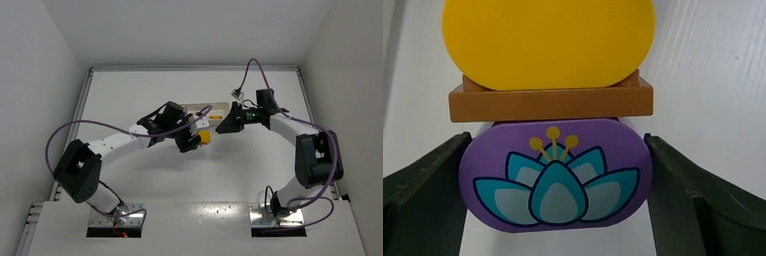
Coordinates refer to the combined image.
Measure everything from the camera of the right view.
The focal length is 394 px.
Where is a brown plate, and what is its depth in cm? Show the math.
Position in the image: (550, 99)
Edge pixels: (448, 100), (652, 94)
Span in the image = √((652 - 448)² + (100 - 94)²) = 204 px
Physical span ≈ 6.4 cm
Distance from the camera = focal length · physical span / span in the image = 394 · 6.4 / 204 = 12.4 cm
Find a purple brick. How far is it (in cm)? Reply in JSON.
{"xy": [553, 187], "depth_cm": 12.8}
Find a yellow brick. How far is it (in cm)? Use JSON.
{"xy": [546, 20], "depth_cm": 11.6}
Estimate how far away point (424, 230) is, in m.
0.098
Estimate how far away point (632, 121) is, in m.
0.255
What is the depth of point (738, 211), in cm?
7.5
